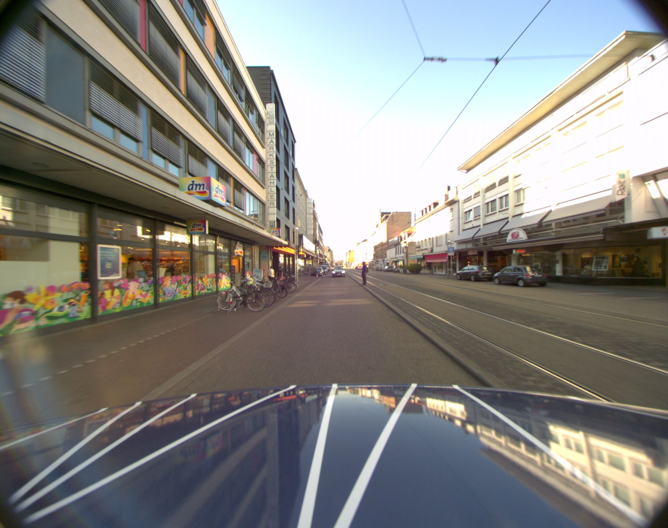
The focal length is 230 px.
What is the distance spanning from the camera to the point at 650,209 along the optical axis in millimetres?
13252

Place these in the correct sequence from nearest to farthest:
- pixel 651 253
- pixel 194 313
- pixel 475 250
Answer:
pixel 194 313
pixel 651 253
pixel 475 250

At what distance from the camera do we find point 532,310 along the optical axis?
25.6ft

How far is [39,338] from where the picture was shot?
5.02 m

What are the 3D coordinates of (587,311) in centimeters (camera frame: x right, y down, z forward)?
(863, 154, 801)

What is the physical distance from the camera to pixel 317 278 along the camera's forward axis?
104ft

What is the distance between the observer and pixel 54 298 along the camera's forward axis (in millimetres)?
5393

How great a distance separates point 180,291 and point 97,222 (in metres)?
3.97

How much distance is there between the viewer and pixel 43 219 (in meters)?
5.26

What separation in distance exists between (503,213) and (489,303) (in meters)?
19.4

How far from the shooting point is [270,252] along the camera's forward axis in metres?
22.4

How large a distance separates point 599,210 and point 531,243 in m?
4.63

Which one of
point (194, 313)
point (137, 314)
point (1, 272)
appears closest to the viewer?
point (1, 272)

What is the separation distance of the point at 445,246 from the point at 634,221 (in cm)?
2301

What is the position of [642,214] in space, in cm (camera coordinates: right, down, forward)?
(1739, -293, 1329)

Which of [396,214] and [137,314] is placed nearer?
[137,314]

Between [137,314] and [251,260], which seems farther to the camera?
[251,260]

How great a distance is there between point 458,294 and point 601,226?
11859mm

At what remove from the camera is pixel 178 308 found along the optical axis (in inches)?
363

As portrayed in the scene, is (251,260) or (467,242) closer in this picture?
(251,260)

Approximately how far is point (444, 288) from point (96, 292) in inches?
634

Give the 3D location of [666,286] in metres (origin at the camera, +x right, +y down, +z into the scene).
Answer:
(18.66, 1.11, 13.23)

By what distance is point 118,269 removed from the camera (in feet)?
22.5
